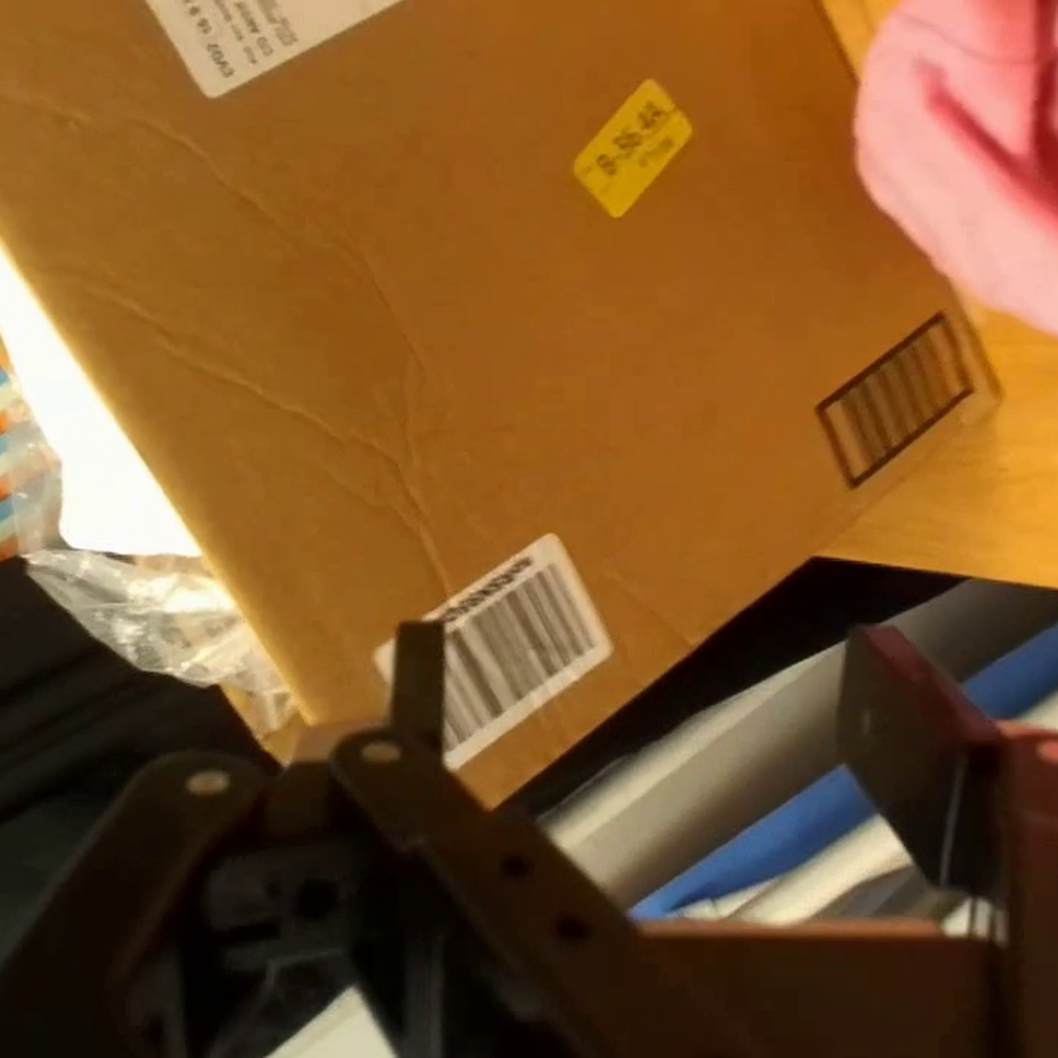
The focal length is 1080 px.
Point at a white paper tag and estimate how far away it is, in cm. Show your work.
Location: (526, 637)
Edges: (463, 591), (540, 706)
Apparent span = sqrt((540 - 463)^2 + (706 - 591)^2) = 138 px
Actual span ≈ 4.8 cm
Depth = focal length * actual span / apparent span = 1080 * 4.8 / 138 = 37.6 cm
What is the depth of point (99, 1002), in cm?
8.4
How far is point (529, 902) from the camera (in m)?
0.09
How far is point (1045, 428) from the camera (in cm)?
44.9
